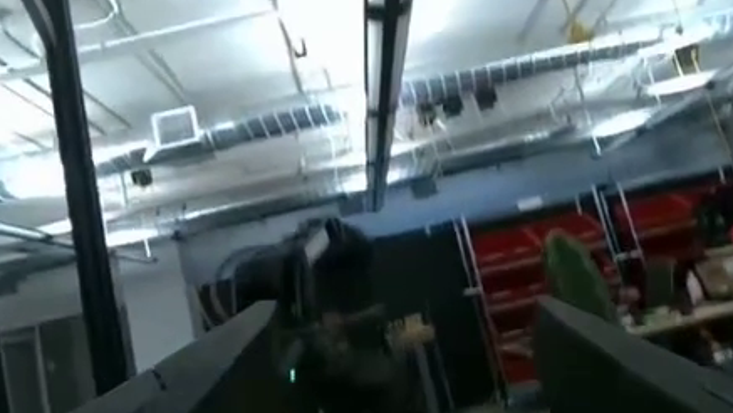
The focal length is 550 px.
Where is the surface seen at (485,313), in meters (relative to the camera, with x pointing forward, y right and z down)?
(4.160, 0.906, 0.814)

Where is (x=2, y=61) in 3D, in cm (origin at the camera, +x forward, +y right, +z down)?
(291.7, -197.9, -78.9)

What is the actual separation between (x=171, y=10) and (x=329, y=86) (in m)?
1.211

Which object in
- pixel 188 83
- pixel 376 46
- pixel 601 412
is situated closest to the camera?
pixel 601 412

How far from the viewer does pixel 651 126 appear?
4512 millimetres

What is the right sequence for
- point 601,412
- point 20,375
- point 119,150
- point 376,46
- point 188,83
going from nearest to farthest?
point 601,412 → point 376,46 → point 188,83 → point 119,150 → point 20,375

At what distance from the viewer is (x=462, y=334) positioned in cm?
416.3

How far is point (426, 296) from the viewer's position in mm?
4324

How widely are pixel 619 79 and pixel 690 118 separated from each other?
2.558 feet

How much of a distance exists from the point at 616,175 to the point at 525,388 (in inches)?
72.79

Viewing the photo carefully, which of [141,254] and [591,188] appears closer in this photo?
[591,188]

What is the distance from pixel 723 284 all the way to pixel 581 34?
5.916ft

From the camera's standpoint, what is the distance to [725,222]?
3701 mm

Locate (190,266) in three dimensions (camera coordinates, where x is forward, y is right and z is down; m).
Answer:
(4.792, -1.568, 0.530)

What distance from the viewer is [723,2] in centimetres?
368.0

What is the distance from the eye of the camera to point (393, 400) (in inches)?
21.54

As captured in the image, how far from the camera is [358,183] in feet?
15.871

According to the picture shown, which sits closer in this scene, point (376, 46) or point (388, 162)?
point (376, 46)

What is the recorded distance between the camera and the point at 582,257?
637mm

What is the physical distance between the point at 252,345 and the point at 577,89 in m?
4.561

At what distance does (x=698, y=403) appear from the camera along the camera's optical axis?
0.211 feet

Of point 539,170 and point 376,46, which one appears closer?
point 376,46

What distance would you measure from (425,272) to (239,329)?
14.308 feet
